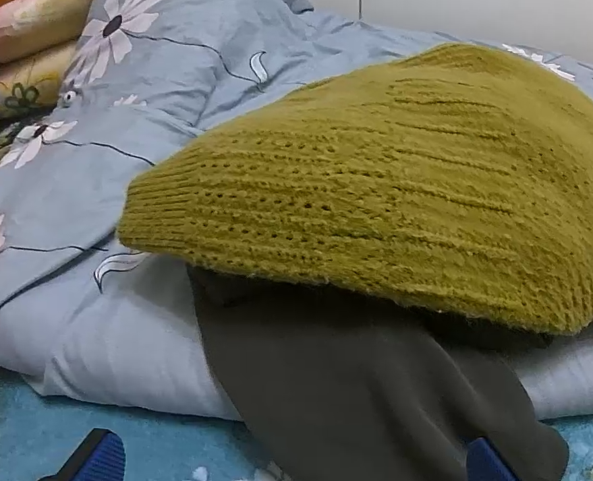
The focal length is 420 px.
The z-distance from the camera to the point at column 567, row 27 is 118.6 cm.
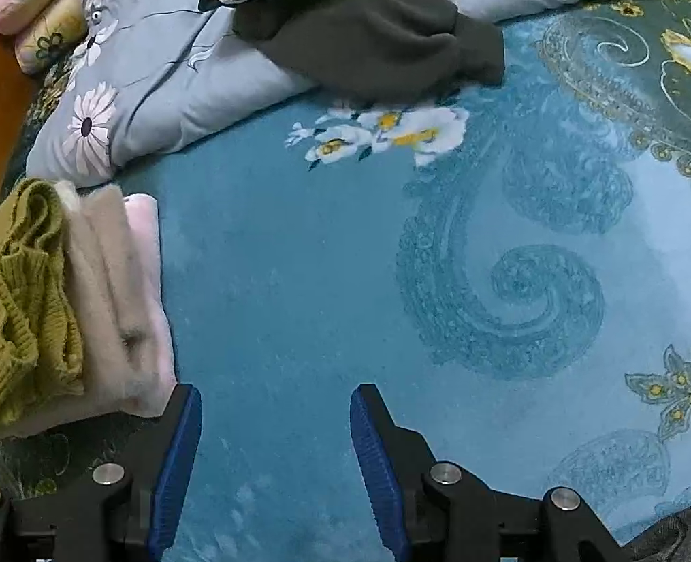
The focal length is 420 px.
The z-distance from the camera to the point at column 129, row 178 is 51.8 cm.
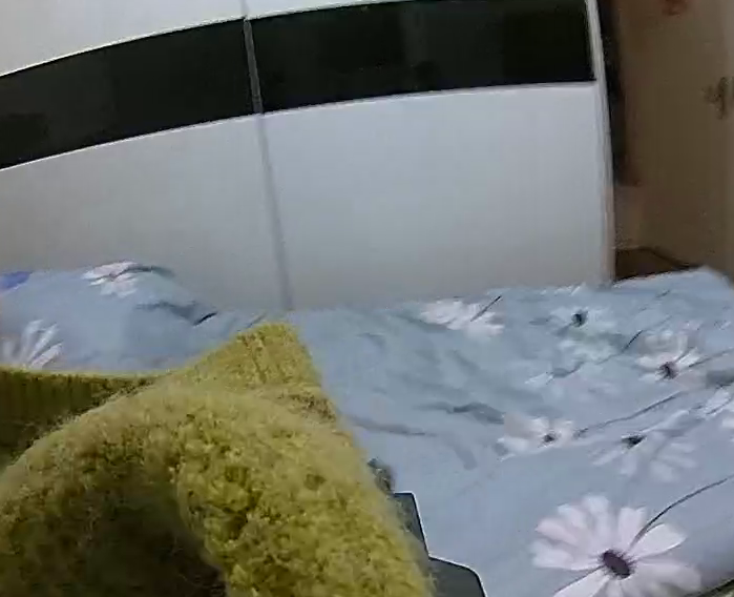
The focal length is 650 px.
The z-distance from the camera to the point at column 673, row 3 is 271.7 cm.
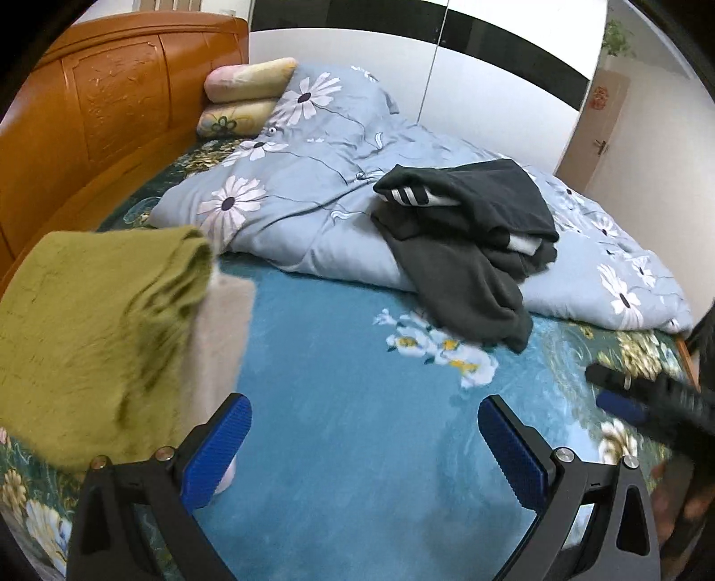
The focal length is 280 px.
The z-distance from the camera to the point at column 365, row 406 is 30.8 cm.
